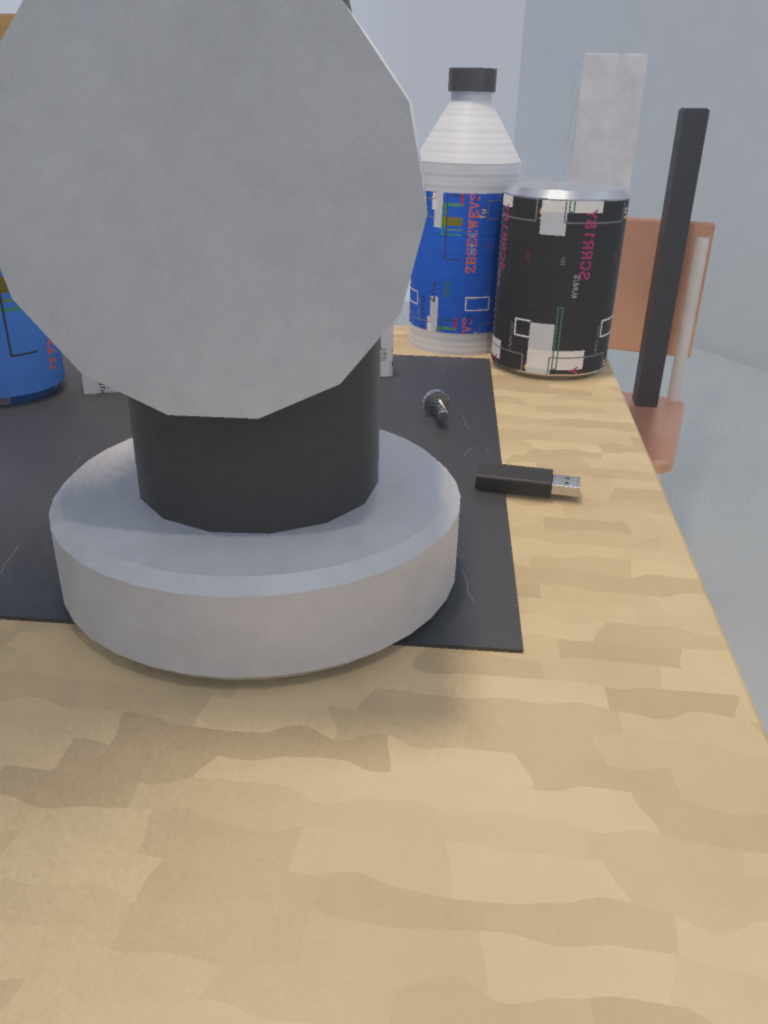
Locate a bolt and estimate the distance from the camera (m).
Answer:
(437, 404), 0.430 m

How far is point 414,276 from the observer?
552mm

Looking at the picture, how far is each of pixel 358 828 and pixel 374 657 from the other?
6.6cm

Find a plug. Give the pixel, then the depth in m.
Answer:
[525, 481], 0.350 m

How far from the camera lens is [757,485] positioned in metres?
2.591

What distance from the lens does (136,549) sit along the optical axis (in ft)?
0.768

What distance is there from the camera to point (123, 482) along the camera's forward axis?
0.902 feet

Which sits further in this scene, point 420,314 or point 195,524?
point 420,314

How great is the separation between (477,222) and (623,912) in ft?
1.428

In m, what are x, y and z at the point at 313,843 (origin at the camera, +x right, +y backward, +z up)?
(-0.016, -0.188, -0.076)

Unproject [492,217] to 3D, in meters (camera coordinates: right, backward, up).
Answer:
(0.069, -0.518, 0.186)

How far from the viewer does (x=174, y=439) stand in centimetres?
23.6

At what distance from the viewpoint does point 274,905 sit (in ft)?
0.567

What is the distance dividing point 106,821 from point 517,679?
11.9 centimetres

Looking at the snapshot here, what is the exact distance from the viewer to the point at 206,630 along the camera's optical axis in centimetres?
22.6

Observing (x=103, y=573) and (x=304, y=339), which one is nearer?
(x=304, y=339)

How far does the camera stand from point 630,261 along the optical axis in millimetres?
1802

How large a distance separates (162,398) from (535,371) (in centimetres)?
33.7

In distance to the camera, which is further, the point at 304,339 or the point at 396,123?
the point at 304,339
